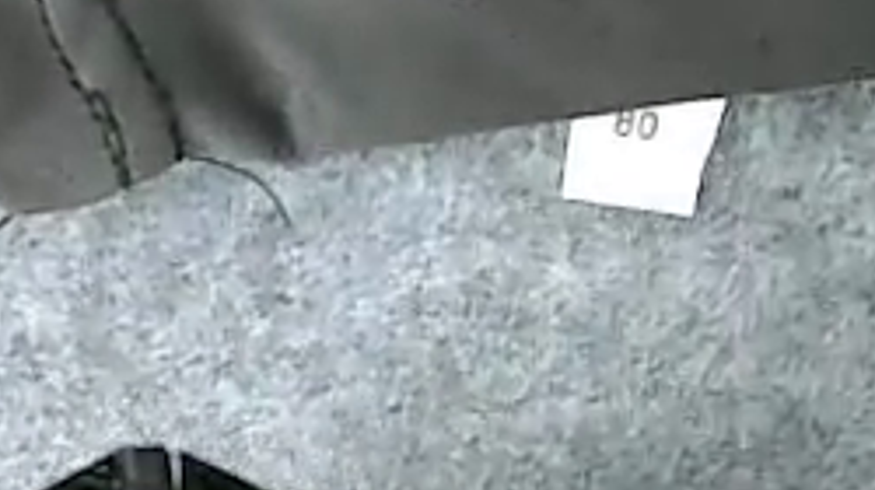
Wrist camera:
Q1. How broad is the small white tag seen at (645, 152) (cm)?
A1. 1.1

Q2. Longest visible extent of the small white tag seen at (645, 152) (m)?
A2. 0.016

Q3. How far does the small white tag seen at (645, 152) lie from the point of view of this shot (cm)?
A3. 18.0

